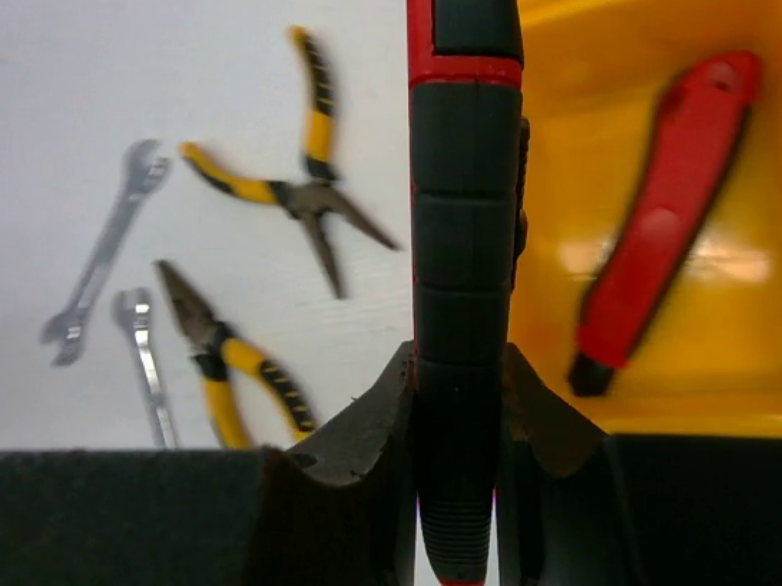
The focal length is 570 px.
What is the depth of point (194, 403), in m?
0.35
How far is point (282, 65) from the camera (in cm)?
34.5
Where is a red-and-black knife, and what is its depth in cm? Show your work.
Location: (461, 182)
Edge pixels: (413, 258), (514, 256)
Size in pixels = sqrt((514 - 413)^2 + (258 - 256)^2) = 101 px
Actual size: about 1.7 cm
Distance = focal length * actual size / size in pixels = 570 * 1.7 / 101 = 9.6 cm
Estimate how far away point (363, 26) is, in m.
0.33
